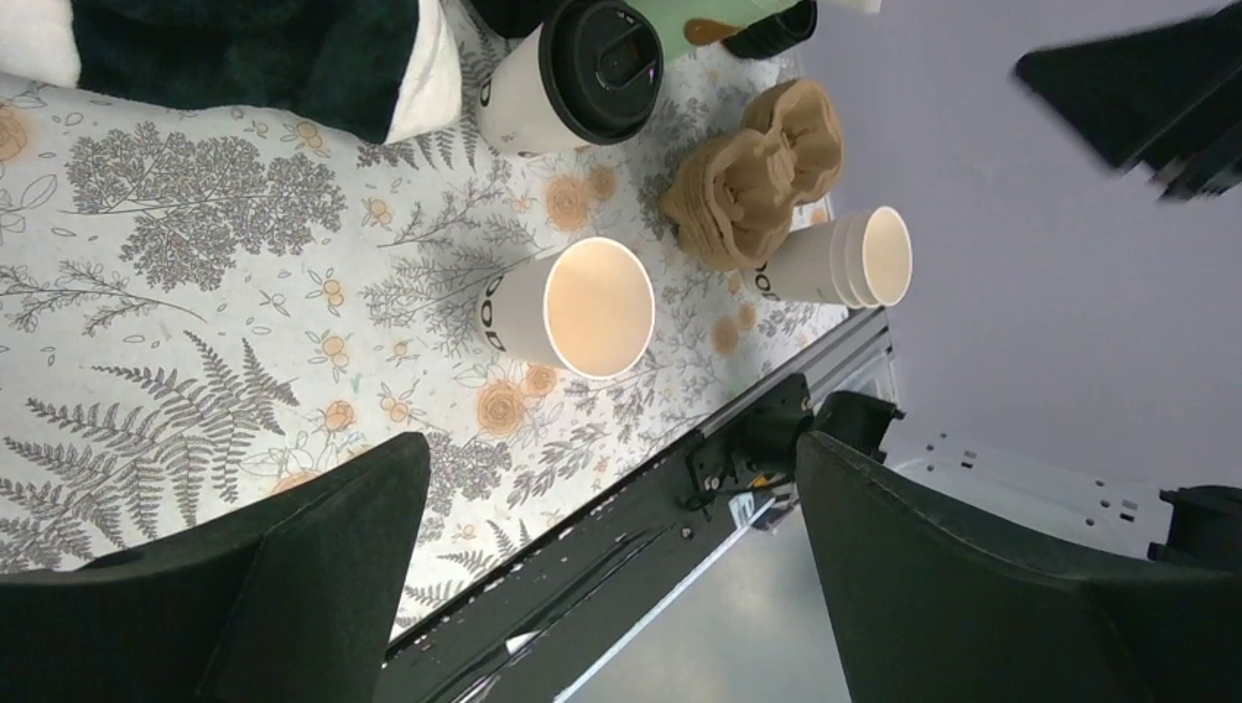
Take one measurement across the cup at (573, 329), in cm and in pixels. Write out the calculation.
Actual size ≈ 8.5 cm
Endpoints: (545, 258), (594, 379)
Size in pixels = √((594 − 545)² + (379 − 258)²) = 131 px
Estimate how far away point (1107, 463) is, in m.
0.732
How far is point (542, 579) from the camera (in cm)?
49.7
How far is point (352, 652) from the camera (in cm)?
10.6
